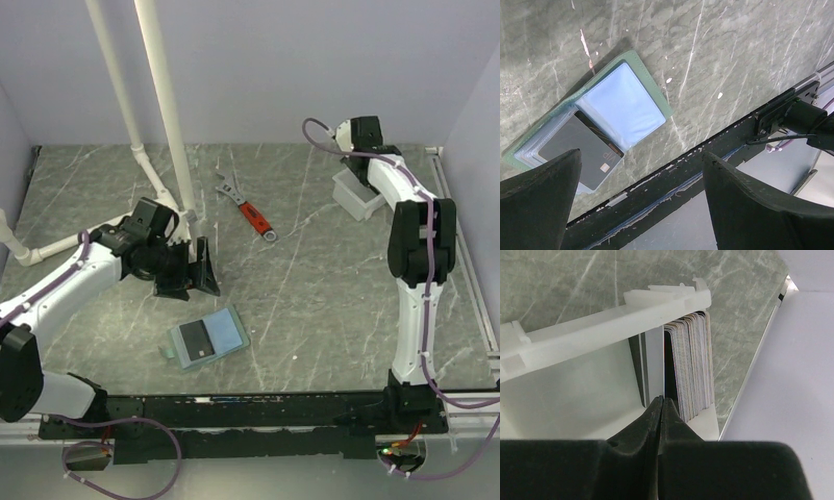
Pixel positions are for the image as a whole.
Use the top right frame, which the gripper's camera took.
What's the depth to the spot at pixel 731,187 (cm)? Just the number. 9.8
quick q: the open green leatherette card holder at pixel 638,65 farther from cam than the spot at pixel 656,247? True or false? false
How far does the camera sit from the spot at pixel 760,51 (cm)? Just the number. 36.8
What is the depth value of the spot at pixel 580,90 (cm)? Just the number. 21.6
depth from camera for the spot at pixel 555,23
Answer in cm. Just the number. 18.5
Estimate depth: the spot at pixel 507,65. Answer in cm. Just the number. 17.8
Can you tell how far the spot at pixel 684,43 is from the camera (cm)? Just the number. 27.5
